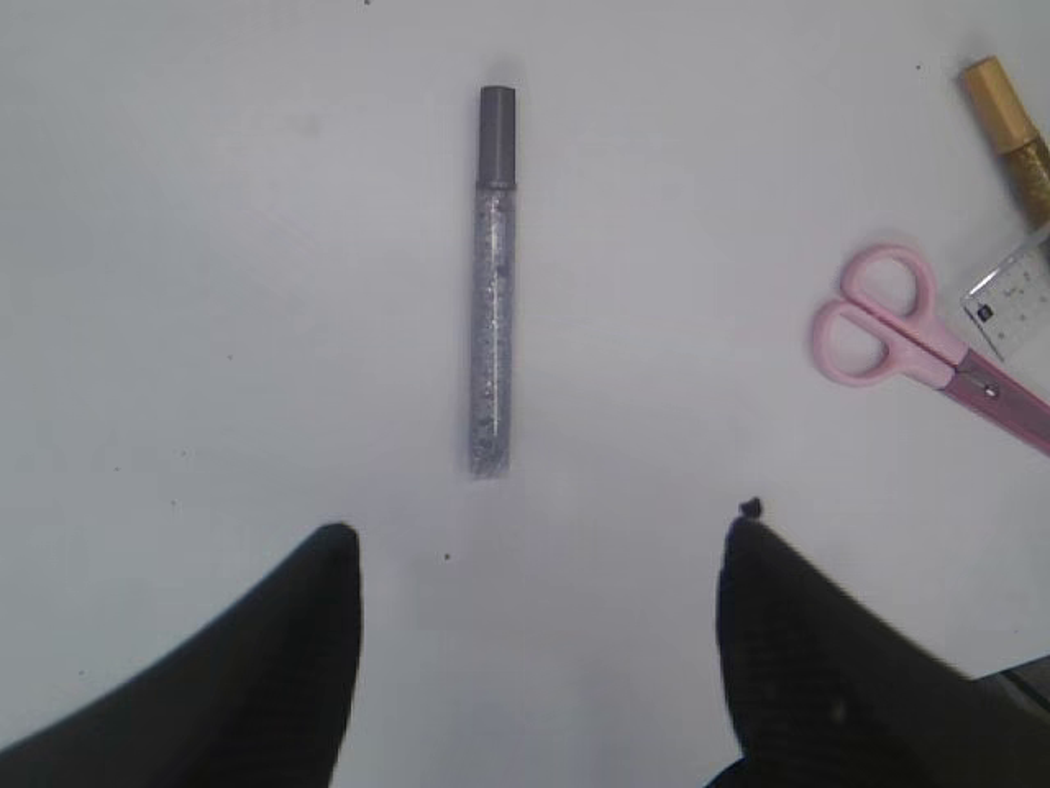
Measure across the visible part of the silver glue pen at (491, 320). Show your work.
Real span ~ 12.7 cm
Endpoints: (488, 477), (497, 88)
Span in pixels = sqrt((497 - 488)**2 + (477 - 88)**2) = 389 px
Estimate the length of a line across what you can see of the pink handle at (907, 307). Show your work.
Real span ~ 2.4 cm
Endpoints: (895, 327), (931, 271)
Span in pixels = sqrt((931 - 895)**2 + (327 - 271)**2) = 67 px
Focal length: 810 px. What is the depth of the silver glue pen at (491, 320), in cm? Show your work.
Distance from the camera = focal length * real span / span in pixels = 810 * 12.7 / 389 = 26.4 cm
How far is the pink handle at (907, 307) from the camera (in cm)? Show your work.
Distance from the camera = focal length * real span / span in pixels = 810 * 2.4 / 67 = 29.0 cm
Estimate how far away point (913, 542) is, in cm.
30.4
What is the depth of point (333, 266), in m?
0.267
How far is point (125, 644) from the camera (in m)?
0.273
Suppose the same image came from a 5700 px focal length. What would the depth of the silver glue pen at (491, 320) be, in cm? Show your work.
Distance from the camera = focal length * real span / span in pixels = 5700 * 12.7 / 389 = 186.1 cm
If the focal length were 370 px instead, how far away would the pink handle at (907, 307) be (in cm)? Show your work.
Distance from the camera = focal length * real span / span in pixels = 370 * 2.4 / 67 = 13.3 cm
